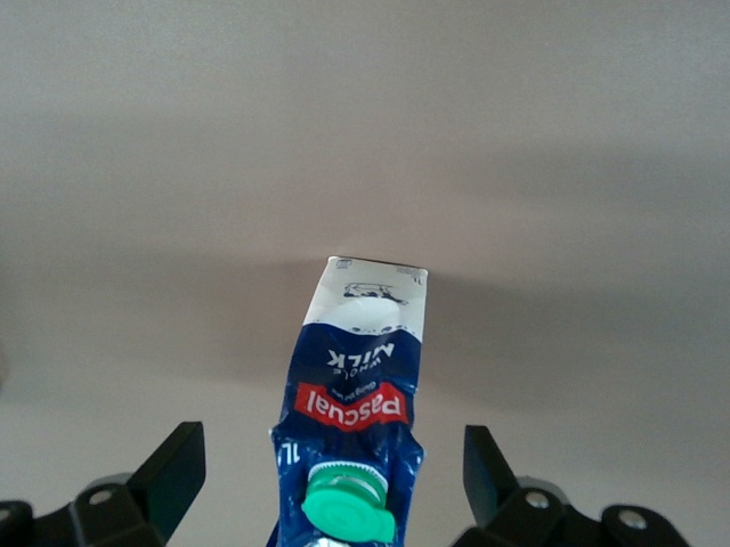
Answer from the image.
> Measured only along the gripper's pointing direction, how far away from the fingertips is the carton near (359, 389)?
3.0 centimetres
